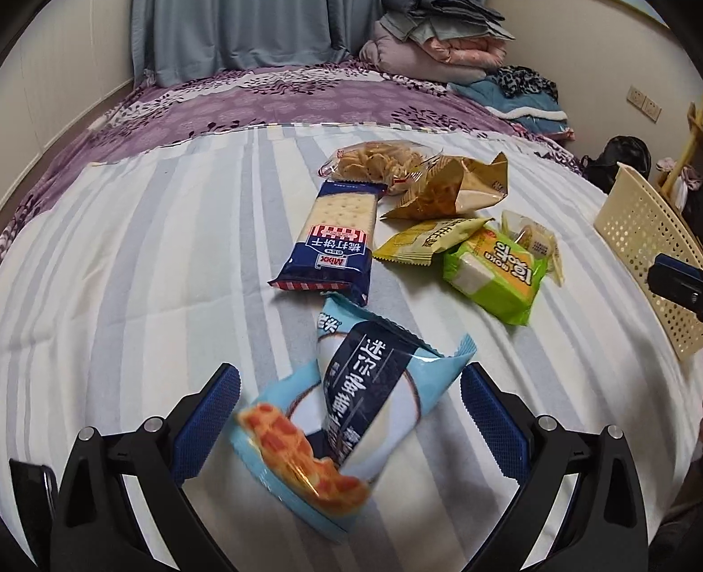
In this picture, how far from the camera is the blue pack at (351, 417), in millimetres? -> It's roughly 93 millimetres from the lens.
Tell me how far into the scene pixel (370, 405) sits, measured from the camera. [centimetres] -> Roughly 9 centimetres from the viewpoint.
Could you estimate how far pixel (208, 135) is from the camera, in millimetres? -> Its depth is about 450 millimetres.
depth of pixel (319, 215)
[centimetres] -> Approximately 19 centimetres.
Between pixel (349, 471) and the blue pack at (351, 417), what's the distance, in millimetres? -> Estimated: 21 millimetres.
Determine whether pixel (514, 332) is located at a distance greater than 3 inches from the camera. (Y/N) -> Y
